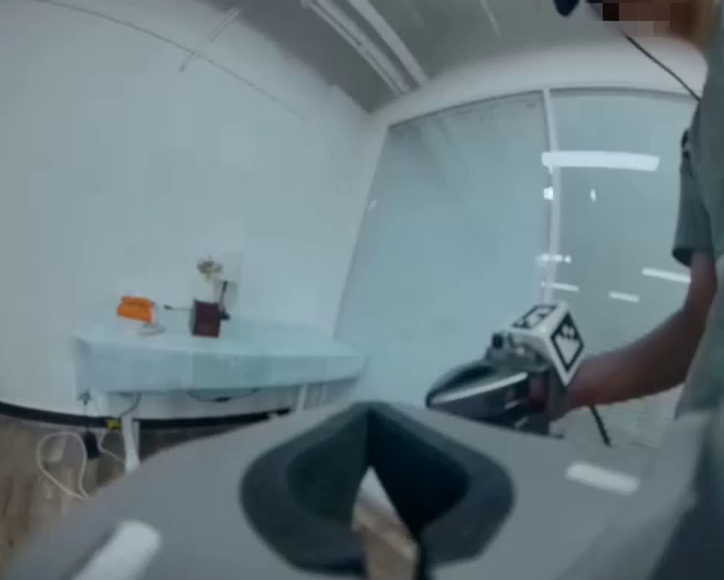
Query: Which one is closer up, the point at (270, 219) or the point at (528, 364)?
Result: point at (528, 364)
Query: camera to the point at (466, 134) distance pls
(Unit: mm)
Result: 1082
Query: Which of the two, the point at (492, 156) or the point at (501, 411), is further from the camera?
Result: point at (492, 156)
Query: Please tell me the depth of the point at (179, 409) as seen from the camera. (Unit: mm)
Result: 1038
Query: What's the depth of the point at (463, 319) in this frame? (Unit: mm)
Result: 940
Query: Measure the straight-line distance from the point at (528, 364) to the point at (466, 134). (Unit: mm)
Result: 1392
